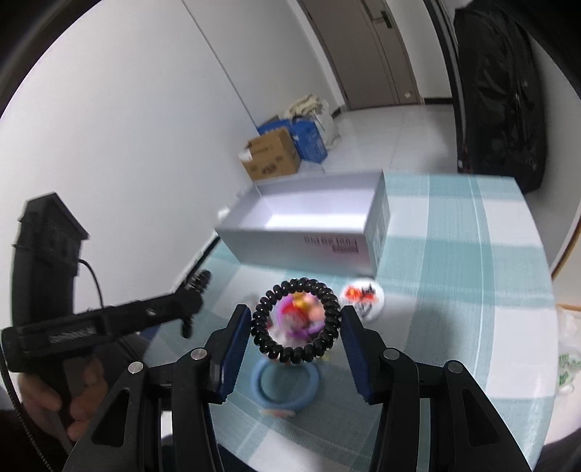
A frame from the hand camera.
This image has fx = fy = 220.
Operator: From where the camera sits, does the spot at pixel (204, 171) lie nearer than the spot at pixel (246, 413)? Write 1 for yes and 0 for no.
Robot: 0
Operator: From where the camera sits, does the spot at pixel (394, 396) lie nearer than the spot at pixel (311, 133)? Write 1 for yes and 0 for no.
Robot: 1
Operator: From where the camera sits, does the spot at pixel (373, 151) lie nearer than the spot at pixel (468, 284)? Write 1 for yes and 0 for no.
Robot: 0
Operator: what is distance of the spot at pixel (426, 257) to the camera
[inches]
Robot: 7.5 inches
